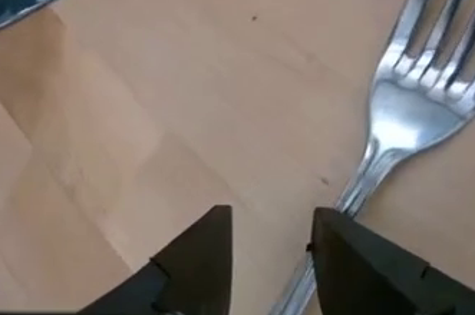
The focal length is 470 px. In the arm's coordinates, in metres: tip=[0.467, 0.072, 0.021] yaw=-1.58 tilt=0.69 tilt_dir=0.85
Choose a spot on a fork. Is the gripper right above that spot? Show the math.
Fork: at (444, 76)
Where the gripper would land: (300, 226)
Error right in the image: about 0.038 m
Error up in the image: about 0.038 m
Image right, in the arm's axes = (cos(yaw), sin(yaw)) = (cos(-1.58), sin(-1.58)) = (-0.009, -1.000)
Image up, in the arm's axes = (-sin(yaw), cos(yaw)) = (1.000, -0.009)
Move = error right * image right + error up * image up = 0.038 * (-0.009, -1.000) + 0.038 * (1.000, -0.009) = (0.038, -0.038) m
Goal = tip + move = (0.467, 0.072) + (0.038, -0.038) = (0.505, 0.034) m
Distance to move = sqrt(0.038^2 + (-0.038)^2) = 0.054 m
Lined up (within 0.02 m)? 0.054 >= 0.02, so no
